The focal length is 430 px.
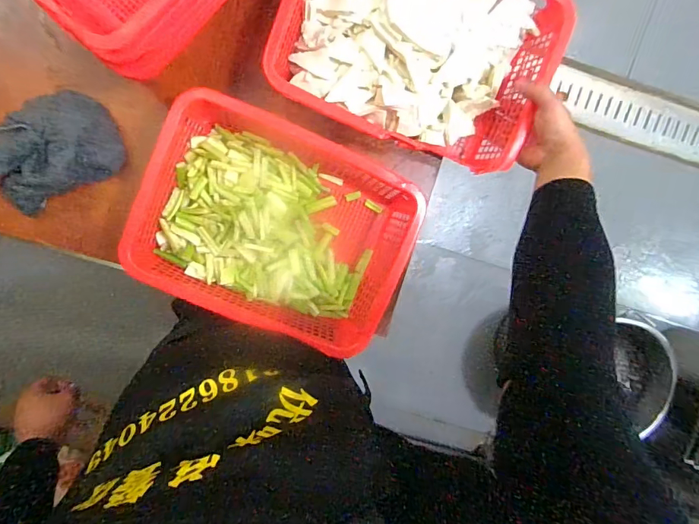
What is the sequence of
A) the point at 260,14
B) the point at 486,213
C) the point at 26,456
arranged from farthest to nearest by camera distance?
1. the point at 486,213
2. the point at 260,14
3. the point at 26,456

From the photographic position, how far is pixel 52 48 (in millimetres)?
586

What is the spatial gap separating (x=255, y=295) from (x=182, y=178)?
7.58 inches

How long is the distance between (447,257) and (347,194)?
0.992 m

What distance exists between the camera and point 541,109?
1.878ft

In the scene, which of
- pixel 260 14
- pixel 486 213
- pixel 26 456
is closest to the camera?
pixel 26 456

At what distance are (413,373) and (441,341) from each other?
0.494ft

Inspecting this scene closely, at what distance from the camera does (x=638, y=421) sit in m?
1.365

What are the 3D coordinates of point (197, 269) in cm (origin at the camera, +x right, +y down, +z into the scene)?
(-21.8, 1.1, 60.4)

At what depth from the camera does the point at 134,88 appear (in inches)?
23.59

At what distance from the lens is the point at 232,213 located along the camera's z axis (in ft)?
1.930

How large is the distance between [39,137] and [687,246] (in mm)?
2057

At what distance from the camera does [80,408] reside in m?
0.609

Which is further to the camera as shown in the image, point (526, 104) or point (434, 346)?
point (434, 346)

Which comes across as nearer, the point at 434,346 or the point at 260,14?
the point at 260,14

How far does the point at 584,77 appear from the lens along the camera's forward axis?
155.2cm

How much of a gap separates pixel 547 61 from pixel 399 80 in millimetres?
202

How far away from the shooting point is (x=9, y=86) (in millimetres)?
591

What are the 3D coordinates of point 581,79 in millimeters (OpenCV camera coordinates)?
(810, -641, 1552)

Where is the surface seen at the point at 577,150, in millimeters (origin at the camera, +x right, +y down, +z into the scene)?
(286, -140, 557)

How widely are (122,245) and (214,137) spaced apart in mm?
193

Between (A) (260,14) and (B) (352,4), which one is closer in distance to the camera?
(B) (352,4)

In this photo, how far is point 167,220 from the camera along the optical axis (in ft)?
1.926
